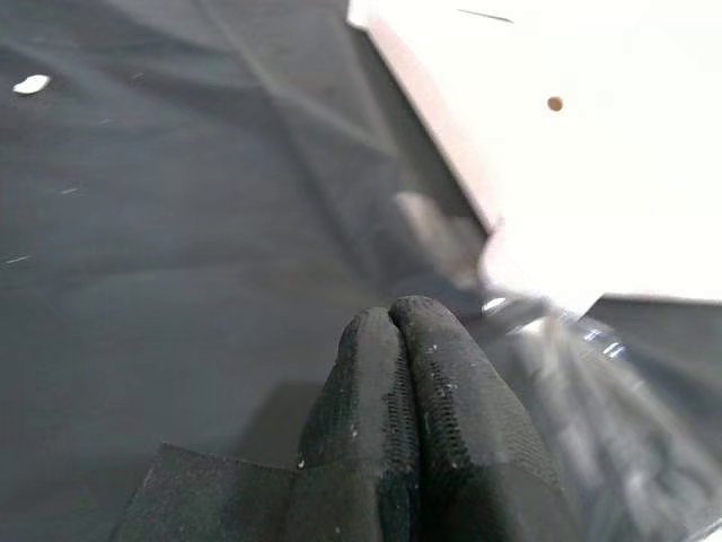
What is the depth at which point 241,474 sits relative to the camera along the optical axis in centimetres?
6.4

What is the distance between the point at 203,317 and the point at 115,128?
0.117m

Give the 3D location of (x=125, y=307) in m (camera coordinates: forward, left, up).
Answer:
(0.173, 0.090, -0.014)

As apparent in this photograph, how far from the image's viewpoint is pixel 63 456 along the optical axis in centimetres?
13.9

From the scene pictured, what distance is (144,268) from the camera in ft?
0.609

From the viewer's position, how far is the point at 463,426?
62 millimetres

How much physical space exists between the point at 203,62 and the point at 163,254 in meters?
0.129

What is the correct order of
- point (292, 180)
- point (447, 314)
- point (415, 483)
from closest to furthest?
point (415, 483)
point (447, 314)
point (292, 180)

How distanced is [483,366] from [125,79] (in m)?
0.249

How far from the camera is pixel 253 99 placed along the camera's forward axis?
25.0 cm

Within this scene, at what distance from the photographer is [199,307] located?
18.1 centimetres

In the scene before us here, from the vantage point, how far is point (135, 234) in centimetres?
19.4

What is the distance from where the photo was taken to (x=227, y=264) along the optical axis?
193 mm

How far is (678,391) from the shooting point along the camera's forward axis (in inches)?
6.77

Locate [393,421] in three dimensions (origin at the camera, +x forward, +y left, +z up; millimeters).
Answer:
(63, -4, -21)

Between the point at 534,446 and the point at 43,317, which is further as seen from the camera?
the point at 43,317

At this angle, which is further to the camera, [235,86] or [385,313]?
[235,86]

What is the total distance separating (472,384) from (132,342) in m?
0.140

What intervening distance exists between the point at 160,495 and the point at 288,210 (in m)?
0.166

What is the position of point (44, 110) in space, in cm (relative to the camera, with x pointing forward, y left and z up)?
(22.1, 15.3, 7.7)

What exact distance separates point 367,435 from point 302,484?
0.42 inches

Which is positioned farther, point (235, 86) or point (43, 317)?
point (235, 86)

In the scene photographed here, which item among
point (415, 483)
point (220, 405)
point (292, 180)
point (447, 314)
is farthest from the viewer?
point (292, 180)
